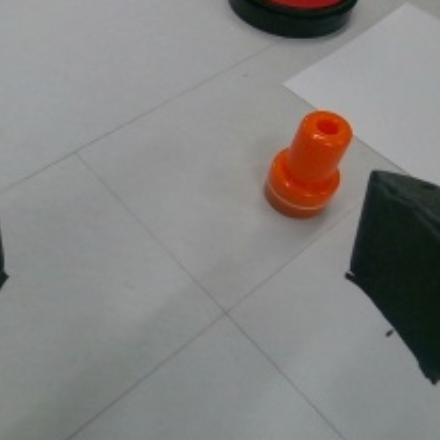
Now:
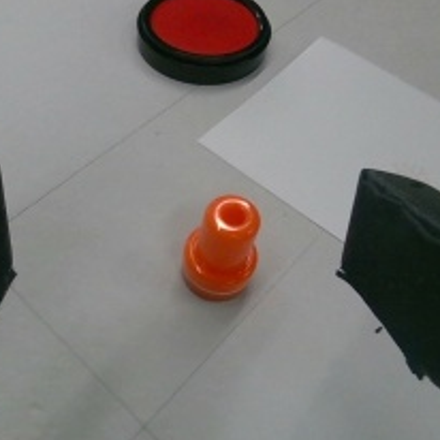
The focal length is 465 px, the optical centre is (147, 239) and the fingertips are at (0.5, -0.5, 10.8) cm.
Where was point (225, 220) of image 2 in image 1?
[320, 129]
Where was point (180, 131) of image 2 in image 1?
[266, 75]
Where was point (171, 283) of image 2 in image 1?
[254, 199]
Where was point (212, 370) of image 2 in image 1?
[291, 274]
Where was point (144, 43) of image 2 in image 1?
out of view
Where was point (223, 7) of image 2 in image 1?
out of view
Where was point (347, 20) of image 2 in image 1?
out of view
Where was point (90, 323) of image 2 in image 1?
[178, 224]
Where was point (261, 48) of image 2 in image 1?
[349, 5]
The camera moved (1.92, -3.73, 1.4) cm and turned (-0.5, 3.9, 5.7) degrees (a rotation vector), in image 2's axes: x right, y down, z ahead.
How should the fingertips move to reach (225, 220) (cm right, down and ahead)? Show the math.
In image 1: (320, 129)
Lens distortion: small
Corrected for the turn = (320, 129) rotated by (0.5, -3.9, -5.7) degrees = (274, 112)
Disparity in y = 112 − 220 = -108 px
Pixels from centre = 112 − 239 = -127 px
Depth = (focal length × move down − pixels from centre × move ahead) ÷ disparity = (465 × (-3.73) − (-127) × 1.4) ÷ (-108) = (-1734.45 − (-177.8)) ÷ (-108) = -1556.65 ÷ (-108) = 14.4 cm
Right of the camera = (x − centre x) × depth ÷ focal length = (225 − 147) × 14.4 ÷ 465 = 2.4 cm
Down from the camera = (y − centre y) × depth ÷ focal length = (220 − 239) × 14.4 ÷ 465 = -0.6 cm
From the fingertips = (right, down, depth) − fingertips = (2.4, -0.6, 14.4) − (0.5, -0.5, 10.8) = (1.9, -0.1, 3.6) cm
Between the fingers? no
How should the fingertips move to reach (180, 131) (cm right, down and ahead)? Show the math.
In image 1: (266, 75)
Lens distortion: small
Corrected for the turn = (266, 75) rotated by (0.5, -3.9, -5.7) degrees = (216, 63)
Disparity in y = 63 − 131 = -68 px
Pixels from centre = 63 − 239 = -176 px
Depth = (focal length × move down − pixels from centre × move ahead) ÷ disparity = (465 × (-3.73) − (-176) × 1.4) ÷ (-68) = (-1734.45 − (-246.4)) ÷ (-68) = -1488.05 ÷ (-68) = 21.9 cm
Right of the camera = (x − centre x) × depth ÷ focal length = (180 − 147) × 21.9 ÷ 465 = 1.6 cm
Down from the camera = (y − centre y) × depth ÷ focal length = (131 − 239) × 21.9 ÷ 465 = -5.1 cm
From the fingertips = (right, down, depth) − fingertips = (1.6, -5.1, 21.9) − (0.5, -0.5, 10.8) = (1.1, -4.6, 11.1) cm
Between the fingers? no
